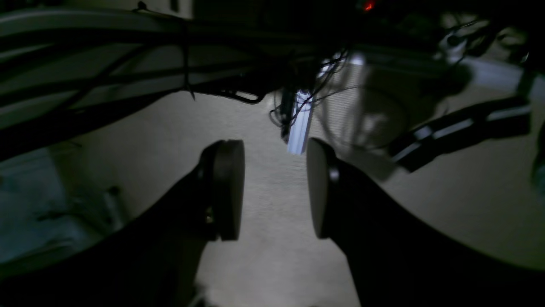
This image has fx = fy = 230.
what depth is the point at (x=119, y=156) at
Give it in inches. The camera is 60.5 in from the point at (x=119, y=156).
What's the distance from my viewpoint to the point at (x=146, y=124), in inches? I'd estimate 52.4 in.
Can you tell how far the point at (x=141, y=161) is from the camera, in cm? Close to 147.1 cm.
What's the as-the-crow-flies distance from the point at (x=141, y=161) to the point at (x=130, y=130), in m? My estimate is 0.203 m.
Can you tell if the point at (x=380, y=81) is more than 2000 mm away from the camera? Nope.
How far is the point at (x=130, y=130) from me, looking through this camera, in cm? The camera is 140.2 cm from the point at (x=130, y=130).
